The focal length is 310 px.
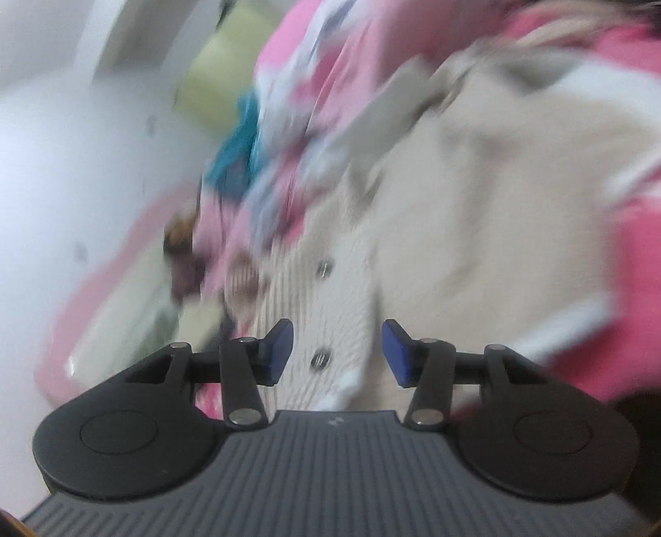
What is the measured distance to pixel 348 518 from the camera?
0.109 feet

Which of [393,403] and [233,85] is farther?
[233,85]

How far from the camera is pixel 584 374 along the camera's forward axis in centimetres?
12.5

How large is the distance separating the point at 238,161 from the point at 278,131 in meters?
0.215

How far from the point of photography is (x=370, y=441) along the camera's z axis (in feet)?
0.165

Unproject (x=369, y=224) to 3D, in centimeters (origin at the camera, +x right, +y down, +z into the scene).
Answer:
(5.0, -6.4, 47.0)

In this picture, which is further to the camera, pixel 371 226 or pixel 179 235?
pixel 179 235

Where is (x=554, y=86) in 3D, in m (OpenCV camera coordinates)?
(0.268, -0.221, 0.262)

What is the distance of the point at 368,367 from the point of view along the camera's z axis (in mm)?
286

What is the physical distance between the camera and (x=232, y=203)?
110.1 centimetres

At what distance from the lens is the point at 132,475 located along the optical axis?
0.034m

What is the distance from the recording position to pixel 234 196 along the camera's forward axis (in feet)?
3.422

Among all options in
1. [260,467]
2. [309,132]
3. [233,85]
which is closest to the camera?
[260,467]

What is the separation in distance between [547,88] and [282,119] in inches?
28.77

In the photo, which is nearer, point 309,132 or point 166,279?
point 309,132

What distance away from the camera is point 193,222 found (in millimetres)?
1263

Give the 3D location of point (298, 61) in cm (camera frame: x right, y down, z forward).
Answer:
(-11.3, -58.6, 74.3)

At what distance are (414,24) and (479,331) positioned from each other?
55.1 cm

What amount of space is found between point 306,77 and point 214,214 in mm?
660

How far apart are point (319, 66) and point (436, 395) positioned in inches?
33.64

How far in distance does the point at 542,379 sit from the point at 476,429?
0.104ft

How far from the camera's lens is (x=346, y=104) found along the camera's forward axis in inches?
27.18

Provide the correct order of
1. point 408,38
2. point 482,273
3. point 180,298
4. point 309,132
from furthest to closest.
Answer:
point 180,298, point 309,132, point 408,38, point 482,273
